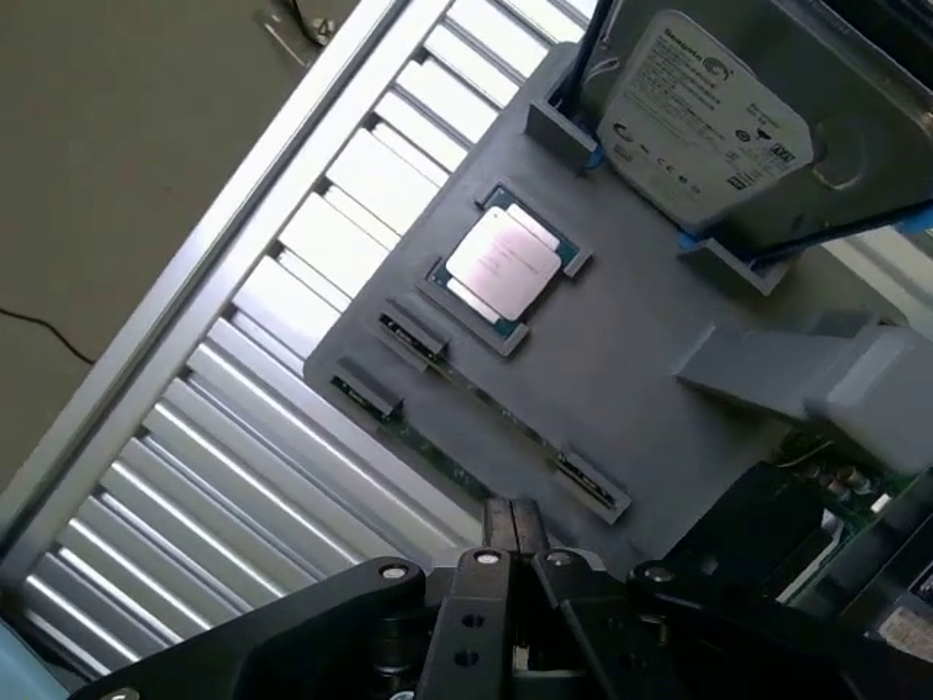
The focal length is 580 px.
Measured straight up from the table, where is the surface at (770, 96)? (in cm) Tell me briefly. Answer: The surface at (770, 96) is 13 cm above the table.
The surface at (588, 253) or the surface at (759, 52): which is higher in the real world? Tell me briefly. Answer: The one that's higher is the surface at (759, 52).
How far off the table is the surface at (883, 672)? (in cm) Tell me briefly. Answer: Relative to the table, the height of the surface at (883, 672) is 21 cm.
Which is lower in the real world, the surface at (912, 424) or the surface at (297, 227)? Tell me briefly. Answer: Of the surface at (912, 424) and the surface at (297, 227), the surface at (297, 227) is lower.
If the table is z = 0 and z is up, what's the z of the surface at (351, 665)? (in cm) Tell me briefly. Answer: Relative to the table, the height of the surface at (351, 665) is 20 cm.
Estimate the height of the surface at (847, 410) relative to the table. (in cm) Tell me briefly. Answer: Measured up from the table, the surface at (847, 410) is at 15 cm.
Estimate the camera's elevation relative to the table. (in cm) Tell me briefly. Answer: The lens's height over the table is 29 cm.
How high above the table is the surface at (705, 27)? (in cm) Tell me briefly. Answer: Relative to the table, the height of the surface at (705, 27) is 13 cm.
